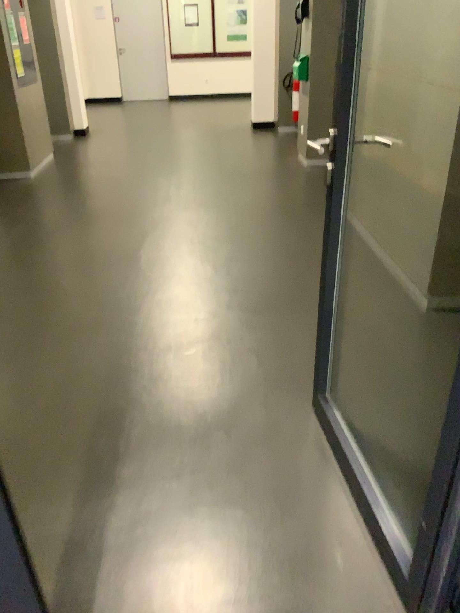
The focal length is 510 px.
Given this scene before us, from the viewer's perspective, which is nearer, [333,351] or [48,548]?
[48,548]

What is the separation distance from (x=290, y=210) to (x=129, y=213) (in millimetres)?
1353

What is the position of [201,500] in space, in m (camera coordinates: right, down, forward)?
(-0.09, 0.66, 1.68)

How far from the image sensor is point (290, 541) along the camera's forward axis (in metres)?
1.54

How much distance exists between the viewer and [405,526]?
1.49 meters

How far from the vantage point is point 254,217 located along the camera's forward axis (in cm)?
414

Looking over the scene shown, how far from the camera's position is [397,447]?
1.87 m

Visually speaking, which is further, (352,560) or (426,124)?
(426,124)

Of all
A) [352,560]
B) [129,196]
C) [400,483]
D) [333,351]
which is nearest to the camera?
[352,560]

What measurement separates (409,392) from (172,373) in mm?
1015

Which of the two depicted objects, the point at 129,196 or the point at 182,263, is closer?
the point at 182,263

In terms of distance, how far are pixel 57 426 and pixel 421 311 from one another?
1430mm

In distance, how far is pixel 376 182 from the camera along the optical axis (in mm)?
3236

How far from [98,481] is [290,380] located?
90cm

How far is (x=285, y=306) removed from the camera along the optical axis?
9.27ft

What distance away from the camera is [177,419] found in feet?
6.70

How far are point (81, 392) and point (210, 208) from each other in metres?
2.52

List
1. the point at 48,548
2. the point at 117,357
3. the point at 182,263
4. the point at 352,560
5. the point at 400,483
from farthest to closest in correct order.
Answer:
1. the point at 182,263
2. the point at 117,357
3. the point at 400,483
4. the point at 48,548
5. the point at 352,560

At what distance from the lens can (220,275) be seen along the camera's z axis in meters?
3.21

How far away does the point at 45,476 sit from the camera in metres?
1.80

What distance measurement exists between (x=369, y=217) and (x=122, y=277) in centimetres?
161

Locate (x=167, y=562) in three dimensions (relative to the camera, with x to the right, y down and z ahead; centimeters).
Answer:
(-18, 76, 149)

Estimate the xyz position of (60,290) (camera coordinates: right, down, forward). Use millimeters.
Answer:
(-1022, -61, 3096)
